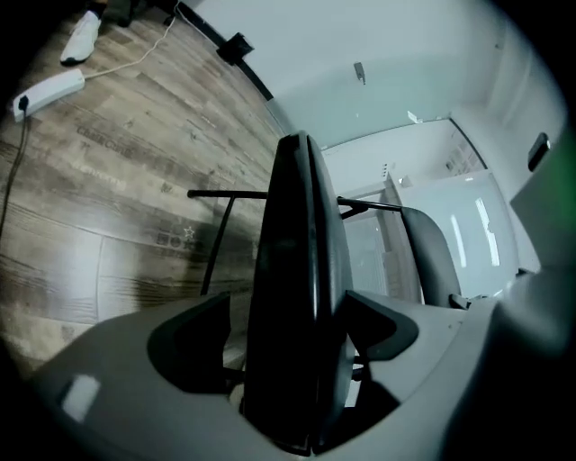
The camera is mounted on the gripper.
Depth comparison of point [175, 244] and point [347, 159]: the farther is point [347, 159].
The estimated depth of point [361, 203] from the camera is 384 mm.
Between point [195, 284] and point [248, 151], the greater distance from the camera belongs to point [248, 151].
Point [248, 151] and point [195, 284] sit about 747 mm from each other.
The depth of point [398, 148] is 1332 mm.
